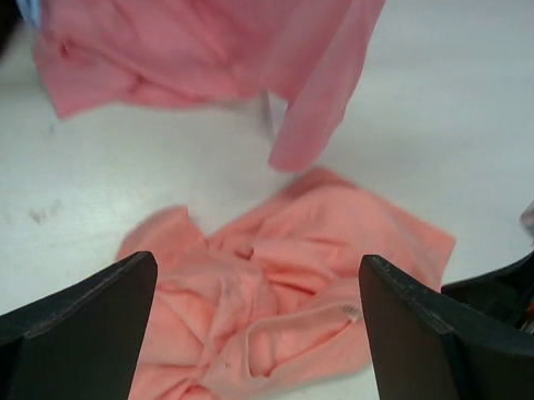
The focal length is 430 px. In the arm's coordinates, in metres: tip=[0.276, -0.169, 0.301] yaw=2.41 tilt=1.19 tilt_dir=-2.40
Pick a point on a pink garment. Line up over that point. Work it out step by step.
Pink garment: pixel (155, 25)
Where the gripper would land: (210, 306)
Offset right in the image ≈ -0.067 m
Offset up in the image ≈ 0.295 m
Image right, in the arm's axes = (cos(yaw), sin(yaw)) = (cos(2.41), sin(2.41)) = (-0.744, 0.668)
Image up, in the arm's axes = (-sin(yaw), cos(yaw)) = (-0.668, -0.744)
Move = offset right × image right + offset up × image up = -0.067 × (-0.744, 0.668) + 0.295 × (-0.668, -0.744) = (-0.147, -0.264) m
New position = tip + move = (0.276, -0.169) + (-0.147, -0.264) = (0.129, -0.433) m
Length of the move = √((-0.147)² + (-0.264)²) = 0.302 m
Lined up to begin with (within 0.02 m)? 0.302 ≥ 0.02, so no
